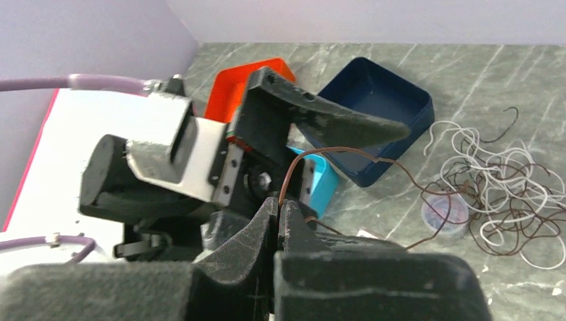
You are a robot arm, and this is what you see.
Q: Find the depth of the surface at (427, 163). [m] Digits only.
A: 0.531
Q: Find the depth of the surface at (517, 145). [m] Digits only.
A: 0.479
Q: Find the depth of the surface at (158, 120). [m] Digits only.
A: 0.185
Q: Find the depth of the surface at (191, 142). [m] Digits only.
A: 0.213
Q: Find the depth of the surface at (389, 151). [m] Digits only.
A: 0.540
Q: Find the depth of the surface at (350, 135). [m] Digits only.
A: 0.263
